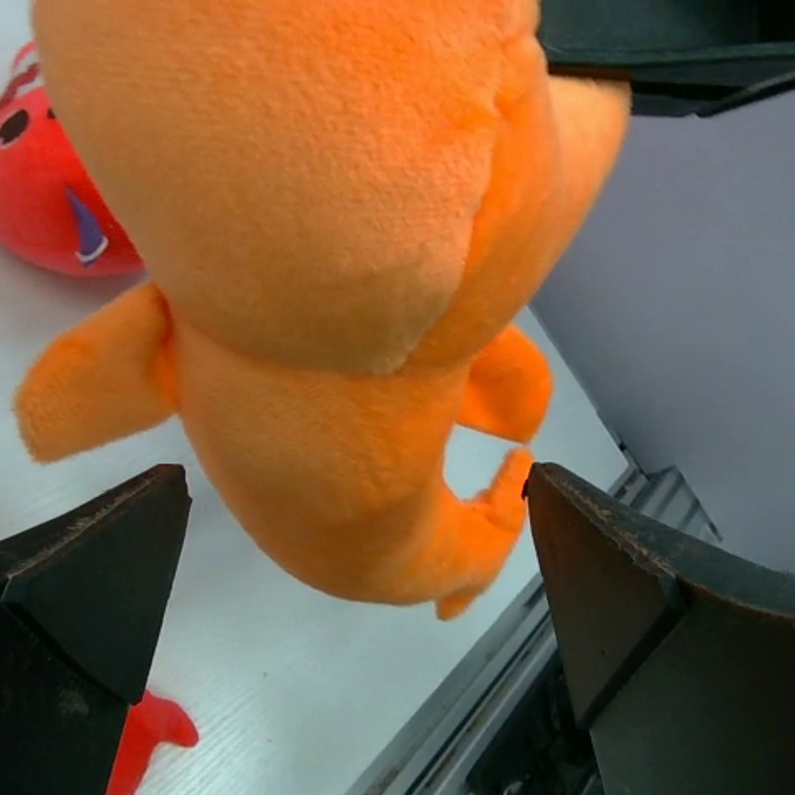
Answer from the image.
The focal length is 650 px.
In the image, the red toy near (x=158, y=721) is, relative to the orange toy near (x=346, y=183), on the left.
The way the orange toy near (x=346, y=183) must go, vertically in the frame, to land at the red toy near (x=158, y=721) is down.
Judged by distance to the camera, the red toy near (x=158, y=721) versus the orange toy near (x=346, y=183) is farther.
